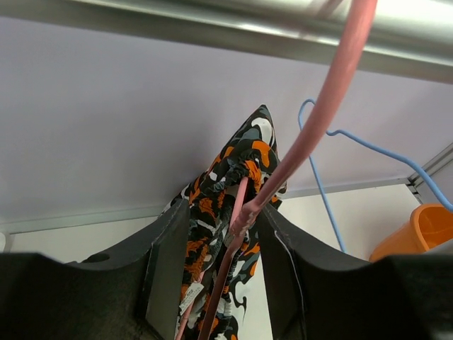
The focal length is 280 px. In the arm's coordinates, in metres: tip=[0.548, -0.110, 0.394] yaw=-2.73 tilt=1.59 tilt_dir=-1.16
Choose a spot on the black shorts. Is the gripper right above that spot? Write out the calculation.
Black shorts: at (241, 163)
Going straight down, the gripper lands at: (211, 237)
Error right in the image ~ 0.011 m
Error up in the image ~ 0.039 m
Image right, in the arm's axes = (cos(yaw), sin(yaw)) = (cos(-2.73), sin(-2.73)) = (-0.916, -0.400)
Image up, in the arm's axes = (-sin(yaw), cos(yaw)) = (0.400, -0.916)
Move = error right * image right + error up * image up = 0.011 * (-0.916, -0.400) + 0.039 * (0.400, -0.916) = (0.006, -0.040) m
Target = tip + move = (0.548, -0.110) + (0.006, -0.040) = (0.554, -0.150) m
Length of the move = sqrt(0.006**2 + (-0.040)**2) = 0.040 m
Lined up (within 0.02 m)? 0.040 >= 0.02, so no
